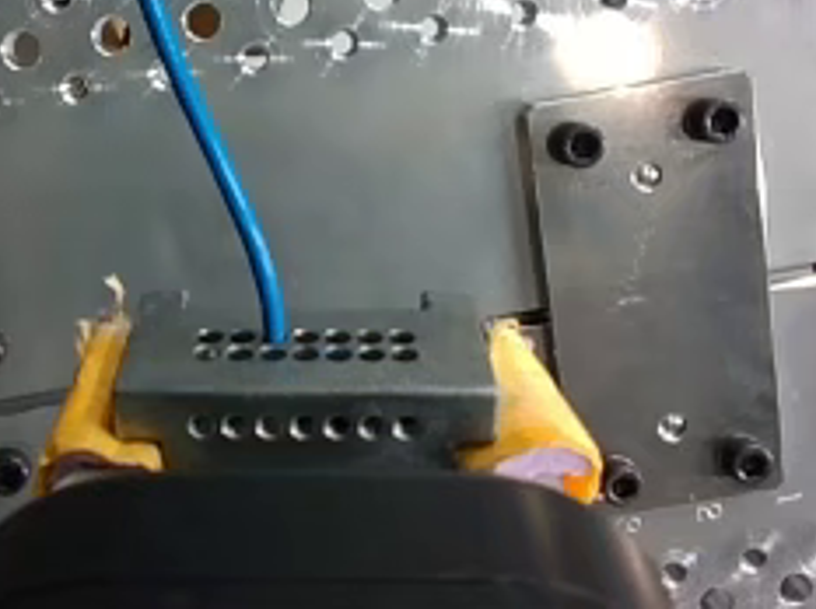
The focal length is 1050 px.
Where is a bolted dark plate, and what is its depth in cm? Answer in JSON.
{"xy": [642, 278], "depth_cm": 24.2}
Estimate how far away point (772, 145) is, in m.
0.24
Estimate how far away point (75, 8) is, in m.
0.23
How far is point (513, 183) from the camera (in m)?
0.24
